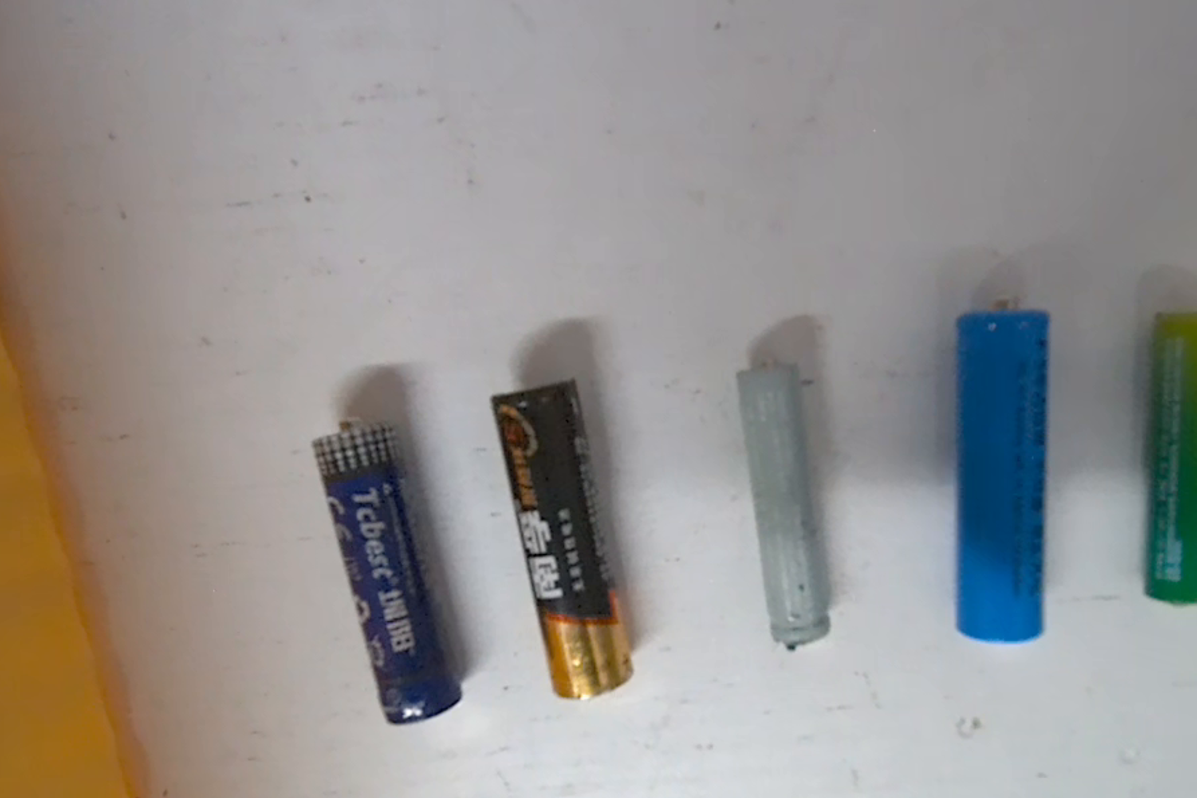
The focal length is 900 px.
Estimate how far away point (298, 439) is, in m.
0.16
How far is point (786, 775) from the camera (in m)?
0.16
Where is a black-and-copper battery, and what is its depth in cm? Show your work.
Position in the image: (540, 416)
Edges: (532, 388), (596, 695)
Size in pixels = √((596 − 532)² + (695 − 388)²) = 314 px
True size ≈ 4.8 cm
Depth = focal length × true size / size in pixels = 900 × 4.8 / 314 = 13.8 cm
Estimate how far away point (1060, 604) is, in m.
0.15
